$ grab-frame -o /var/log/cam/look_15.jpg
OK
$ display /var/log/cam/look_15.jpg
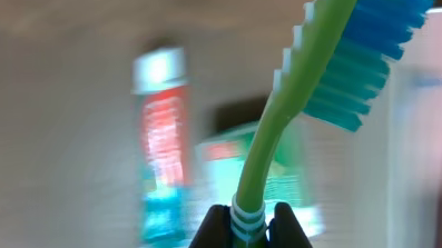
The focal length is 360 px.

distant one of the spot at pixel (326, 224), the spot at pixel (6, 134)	The spot at pixel (326, 224).
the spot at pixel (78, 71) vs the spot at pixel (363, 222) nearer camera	The spot at pixel (78, 71).
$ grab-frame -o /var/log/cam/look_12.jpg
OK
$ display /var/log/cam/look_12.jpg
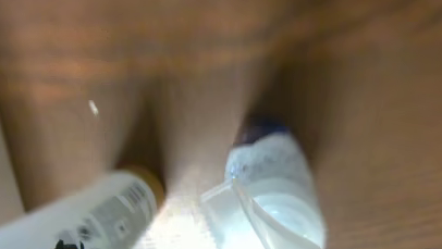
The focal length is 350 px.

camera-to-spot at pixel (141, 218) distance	217 millimetres.
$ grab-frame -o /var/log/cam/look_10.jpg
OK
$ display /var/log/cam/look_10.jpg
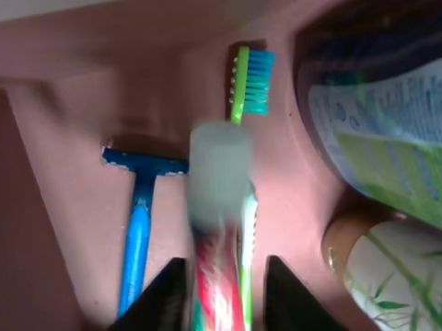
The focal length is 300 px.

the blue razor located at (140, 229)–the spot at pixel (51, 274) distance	44 millimetres.
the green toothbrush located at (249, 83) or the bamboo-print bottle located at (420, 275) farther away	The green toothbrush.
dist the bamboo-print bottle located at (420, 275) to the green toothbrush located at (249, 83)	104 millimetres.
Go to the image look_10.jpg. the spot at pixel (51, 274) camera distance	137 millimetres.
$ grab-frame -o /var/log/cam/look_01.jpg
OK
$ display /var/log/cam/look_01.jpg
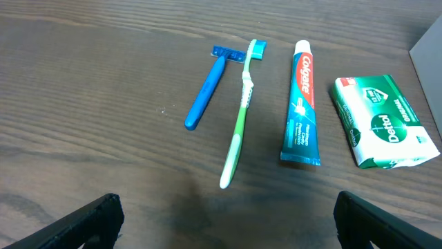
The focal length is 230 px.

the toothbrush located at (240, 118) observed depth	219 millimetres.
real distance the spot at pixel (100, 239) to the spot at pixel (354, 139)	196 millimetres.
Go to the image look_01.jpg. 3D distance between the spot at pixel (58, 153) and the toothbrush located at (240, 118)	179 millimetres.
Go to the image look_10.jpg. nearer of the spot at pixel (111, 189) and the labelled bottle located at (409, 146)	The labelled bottle located at (409, 146).
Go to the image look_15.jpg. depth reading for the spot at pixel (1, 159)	257 millimetres.
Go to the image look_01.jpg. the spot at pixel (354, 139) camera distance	192 millimetres.
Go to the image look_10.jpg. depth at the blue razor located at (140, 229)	146 millimetres.
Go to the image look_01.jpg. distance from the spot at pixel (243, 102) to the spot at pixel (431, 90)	193 millimetres.
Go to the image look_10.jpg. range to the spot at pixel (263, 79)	141 millimetres.
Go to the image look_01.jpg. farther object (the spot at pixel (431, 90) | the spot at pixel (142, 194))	The spot at pixel (431, 90).
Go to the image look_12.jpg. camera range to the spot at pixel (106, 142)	271 millimetres.
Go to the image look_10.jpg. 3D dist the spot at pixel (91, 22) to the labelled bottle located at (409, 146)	133 millimetres.
